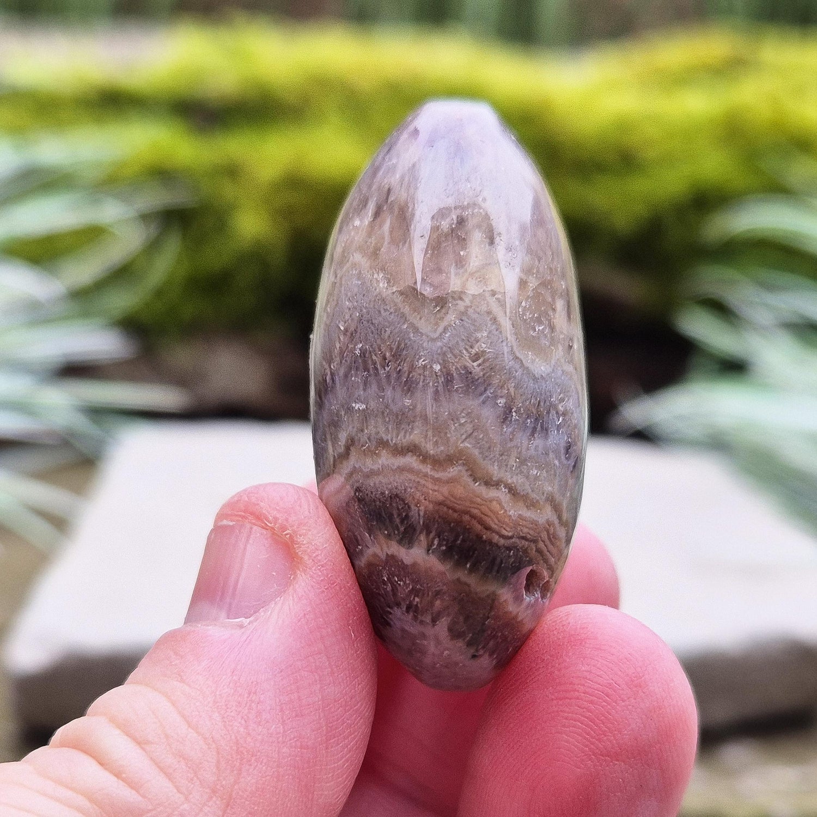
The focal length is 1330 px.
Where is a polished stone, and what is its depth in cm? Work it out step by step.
Pixel: (450, 390)
Edge pixels: (446, 101), (454, 689)
Apparent span = sqrt((454 - 446)**2 + (689 - 101)**2) = 588 px
Actual span ~ 6.2 cm
Distance = focal length * actual span / apparent span = 1330 * 6.2 / 588 = 14.0 cm
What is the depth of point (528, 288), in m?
0.139
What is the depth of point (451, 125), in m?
0.143
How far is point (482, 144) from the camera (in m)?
0.142
